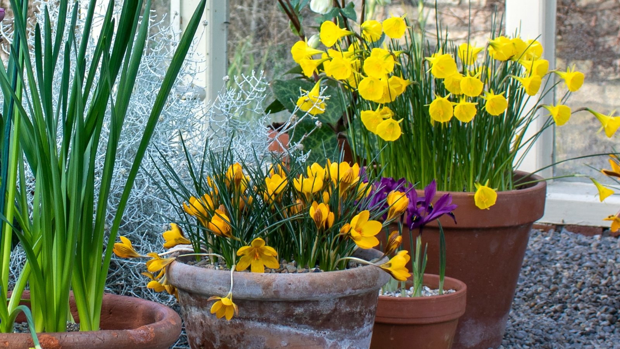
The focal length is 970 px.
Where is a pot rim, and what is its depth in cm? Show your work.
Pixel: (278, 282)
Opposite edges: (170, 282), (387, 279)
Size in pixels = √((387 - 170)² + (282 - 279)²) = 217 px
True size ≈ 22.6 cm
Depth = focal length · true size / size in pixels = 970 · 22.6 / 217 = 101.0 cm
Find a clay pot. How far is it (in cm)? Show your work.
Pixel: (485, 256)
Opposite edges: (467, 348), (516, 171)
Size in pixels = √((516 - 467)² + (348 - 171)²) = 184 px
True size ≈ 26.9 cm
Depth = focal length · true size / size in pixels = 970 · 26.9 / 184 = 141.8 cm
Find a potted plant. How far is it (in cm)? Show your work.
Pixel: (276, 251)
Opposite edges: (117, 243), (407, 273)
Size in pixels = √((407 - 117)² + (273 - 243)²) = 292 px
True size ≈ 31.9 cm
Depth = focal length · true size / size in pixels = 970 · 31.9 / 292 = 106.0 cm
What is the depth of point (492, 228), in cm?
141.1
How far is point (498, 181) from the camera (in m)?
1.493
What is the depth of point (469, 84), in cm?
133.2
